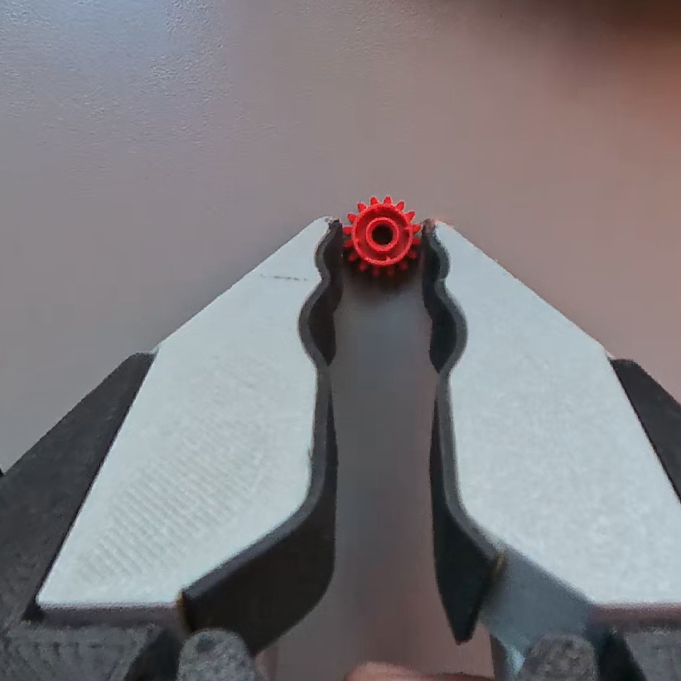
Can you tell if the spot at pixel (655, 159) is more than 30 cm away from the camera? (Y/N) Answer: N
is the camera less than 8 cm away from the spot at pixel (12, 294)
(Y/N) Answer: N
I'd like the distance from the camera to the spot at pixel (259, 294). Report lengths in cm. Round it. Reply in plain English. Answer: Looking through the camera, the spot at pixel (259, 294) is about 11 cm away.
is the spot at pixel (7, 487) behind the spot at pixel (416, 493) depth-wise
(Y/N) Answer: N
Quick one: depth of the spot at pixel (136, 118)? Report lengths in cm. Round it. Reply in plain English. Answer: From the lens, the spot at pixel (136, 118) is about 15 cm away.
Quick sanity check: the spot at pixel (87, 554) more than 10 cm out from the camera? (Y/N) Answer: N
